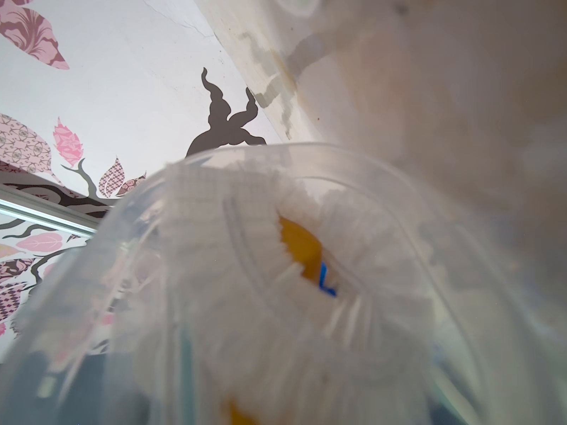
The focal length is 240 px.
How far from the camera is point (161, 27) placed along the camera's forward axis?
1.100ft

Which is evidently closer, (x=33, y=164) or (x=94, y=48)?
(x=94, y=48)

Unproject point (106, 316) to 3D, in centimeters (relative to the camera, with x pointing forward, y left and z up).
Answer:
(6.1, 4.6, -2.5)

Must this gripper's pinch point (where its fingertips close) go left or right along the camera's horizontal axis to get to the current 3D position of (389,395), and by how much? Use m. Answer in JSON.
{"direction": "right", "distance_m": 0.023}

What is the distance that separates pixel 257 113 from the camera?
506 millimetres

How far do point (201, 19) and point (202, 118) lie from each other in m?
0.156

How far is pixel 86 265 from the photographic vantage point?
2.68 inches

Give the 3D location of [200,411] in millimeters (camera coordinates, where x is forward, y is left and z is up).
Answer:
(62, 21, -48)

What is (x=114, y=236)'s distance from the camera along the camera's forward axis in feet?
0.234

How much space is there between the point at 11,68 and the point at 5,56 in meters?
0.013

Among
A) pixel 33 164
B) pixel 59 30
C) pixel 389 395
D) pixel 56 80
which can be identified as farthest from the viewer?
pixel 33 164

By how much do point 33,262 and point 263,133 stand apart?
0.564 meters

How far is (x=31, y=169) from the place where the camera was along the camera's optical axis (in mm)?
389

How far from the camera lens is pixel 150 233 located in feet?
0.230

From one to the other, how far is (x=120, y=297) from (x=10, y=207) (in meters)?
0.506

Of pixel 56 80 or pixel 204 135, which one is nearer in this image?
pixel 56 80

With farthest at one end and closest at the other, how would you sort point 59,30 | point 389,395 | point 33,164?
1. point 33,164
2. point 59,30
3. point 389,395

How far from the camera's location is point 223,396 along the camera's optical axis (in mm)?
44

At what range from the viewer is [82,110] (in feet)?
1.204

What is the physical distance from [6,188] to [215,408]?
1.778ft

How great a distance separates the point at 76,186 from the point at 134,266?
1.710ft

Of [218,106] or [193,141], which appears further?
[193,141]

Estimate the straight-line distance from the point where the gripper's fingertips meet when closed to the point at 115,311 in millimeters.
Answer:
60

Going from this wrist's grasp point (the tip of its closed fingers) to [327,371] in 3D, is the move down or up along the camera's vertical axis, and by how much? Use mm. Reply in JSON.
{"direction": "up", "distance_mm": 18}

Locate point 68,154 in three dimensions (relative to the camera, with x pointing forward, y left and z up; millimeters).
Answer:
(401, 375, 94)

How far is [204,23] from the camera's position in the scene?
352mm

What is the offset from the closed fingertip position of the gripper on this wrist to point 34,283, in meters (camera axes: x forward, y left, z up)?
(0.440, 0.571, -0.104)
